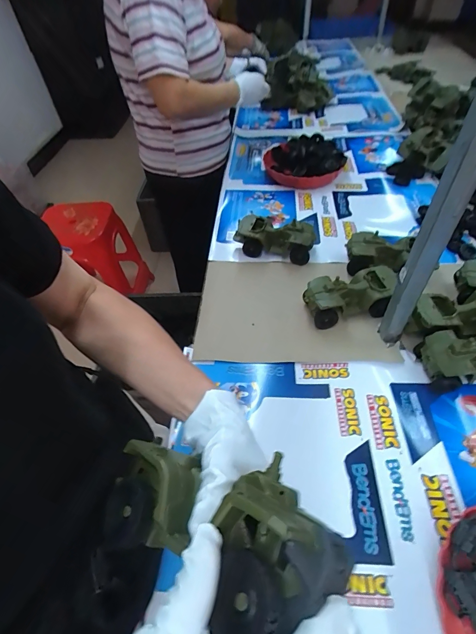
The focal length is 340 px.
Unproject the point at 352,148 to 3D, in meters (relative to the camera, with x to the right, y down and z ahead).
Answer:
(0.367, -0.543, 1.081)

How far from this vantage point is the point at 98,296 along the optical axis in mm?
351

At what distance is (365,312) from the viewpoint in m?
0.661

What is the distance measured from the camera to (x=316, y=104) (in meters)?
1.306

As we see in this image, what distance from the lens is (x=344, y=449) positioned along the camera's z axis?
50.1 cm

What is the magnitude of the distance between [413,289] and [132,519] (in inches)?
19.77

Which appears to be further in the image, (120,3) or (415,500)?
(120,3)

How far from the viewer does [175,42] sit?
730 millimetres

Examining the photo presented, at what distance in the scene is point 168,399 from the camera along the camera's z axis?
320 mm

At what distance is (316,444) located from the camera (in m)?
0.507

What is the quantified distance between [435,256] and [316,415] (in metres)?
0.301

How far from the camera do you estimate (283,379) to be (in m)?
0.586

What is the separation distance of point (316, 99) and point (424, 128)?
1.394 ft

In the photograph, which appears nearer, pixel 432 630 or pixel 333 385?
pixel 432 630

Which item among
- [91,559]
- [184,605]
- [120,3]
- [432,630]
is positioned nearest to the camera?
[184,605]

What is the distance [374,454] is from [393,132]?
1.209 meters

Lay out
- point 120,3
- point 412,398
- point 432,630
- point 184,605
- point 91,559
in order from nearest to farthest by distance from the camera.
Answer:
1. point 184,605
2. point 91,559
3. point 432,630
4. point 412,398
5. point 120,3

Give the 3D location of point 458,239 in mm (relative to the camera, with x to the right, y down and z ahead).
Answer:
(518, -182, 791)

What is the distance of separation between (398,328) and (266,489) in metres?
0.476

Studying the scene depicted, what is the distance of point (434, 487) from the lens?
0.460 metres

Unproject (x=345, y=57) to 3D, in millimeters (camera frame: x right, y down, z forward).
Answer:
(558, -1342, 1741)

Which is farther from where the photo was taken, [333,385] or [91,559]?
[333,385]

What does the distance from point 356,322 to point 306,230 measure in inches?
9.15
